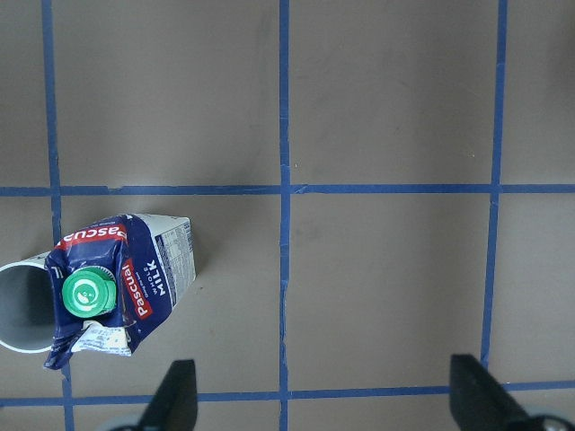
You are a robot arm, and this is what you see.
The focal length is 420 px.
lens-to-pixel (396, 40) distance: 18 inches
spatial distance the milk located at (118, 284) to pixel (476, 180): 15 inches
more distant of the milk located at (118, 284) / pixel (100, 77): Pixel (100, 77)
pixel (101, 395) distance from viewpoint: 18 inches
pixel (193, 68) distance from viewpoint: 17 inches
depth of pixel (206, 77): 17 inches
pixel (277, 35) depth estimate: 17 inches
est. distance pixel (100, 77) to pixel (101, 395): 14 inches
